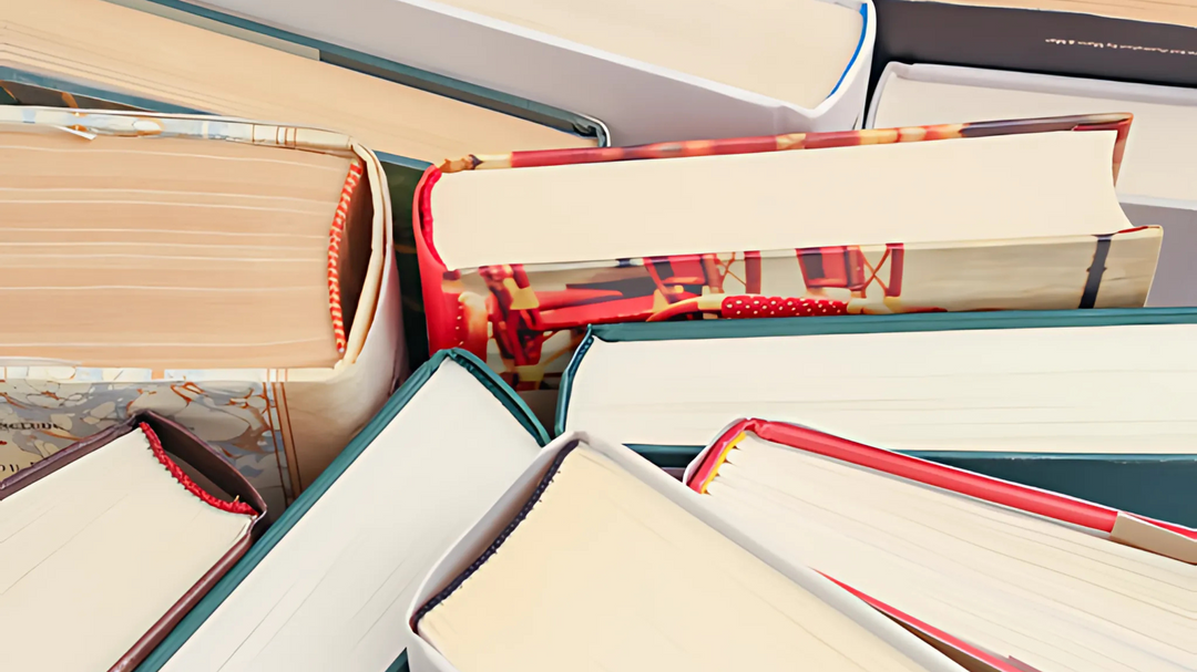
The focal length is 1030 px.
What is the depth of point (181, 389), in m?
0.188
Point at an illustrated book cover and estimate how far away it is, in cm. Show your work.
Pixel: (773, 235)
Edges: (419, 258), (1155, 228)
Size in pixels = √((1155 − 419)² + (258 − 228)²) = 737 px
Real size ≈ 15.5 cm
Distance = focal length × real size ÷ size in pixels = 1030 × 15.5 ÷ 737 = 21.7 cm
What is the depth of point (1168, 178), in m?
0.255
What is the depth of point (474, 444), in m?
0.203
